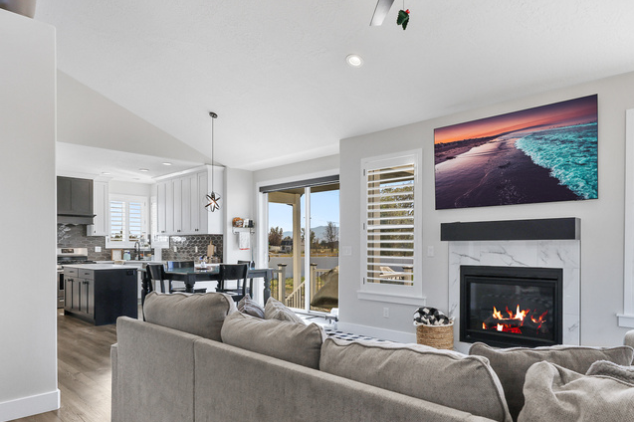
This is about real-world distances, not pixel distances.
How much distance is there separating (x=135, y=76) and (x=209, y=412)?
492 centimetres

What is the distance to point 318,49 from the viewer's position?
434cm

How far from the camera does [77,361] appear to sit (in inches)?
168

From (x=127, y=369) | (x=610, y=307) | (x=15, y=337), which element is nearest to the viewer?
(x=127, y=369)

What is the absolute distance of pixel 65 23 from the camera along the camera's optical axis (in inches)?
197

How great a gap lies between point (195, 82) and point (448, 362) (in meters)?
5.01

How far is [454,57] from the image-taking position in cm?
400

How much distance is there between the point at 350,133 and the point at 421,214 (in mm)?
1393

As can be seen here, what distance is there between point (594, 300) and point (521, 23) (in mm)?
2269

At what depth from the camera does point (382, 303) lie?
5.29 metres

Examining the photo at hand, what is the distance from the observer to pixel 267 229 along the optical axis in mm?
8040

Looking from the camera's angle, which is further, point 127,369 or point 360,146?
point 360,146

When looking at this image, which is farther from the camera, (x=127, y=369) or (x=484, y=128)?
(x=484, y=128)

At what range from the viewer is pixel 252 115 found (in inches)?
235

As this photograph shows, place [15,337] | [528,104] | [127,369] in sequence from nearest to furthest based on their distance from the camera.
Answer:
1. [127,369]
2. [15,337]
3. [528,104]

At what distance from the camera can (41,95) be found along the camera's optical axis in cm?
328

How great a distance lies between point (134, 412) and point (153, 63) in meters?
4.10

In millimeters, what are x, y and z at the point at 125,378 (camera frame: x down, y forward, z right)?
(867, 2375, -977)

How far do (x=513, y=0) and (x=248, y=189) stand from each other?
18.2ft

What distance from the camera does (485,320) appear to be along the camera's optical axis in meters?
4.46

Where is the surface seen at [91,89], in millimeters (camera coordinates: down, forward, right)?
(-1547, 6410, -2908)

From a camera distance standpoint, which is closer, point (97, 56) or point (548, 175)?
point (548, 175)

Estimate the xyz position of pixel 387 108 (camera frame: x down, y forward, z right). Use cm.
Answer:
(-106, 500, 76)
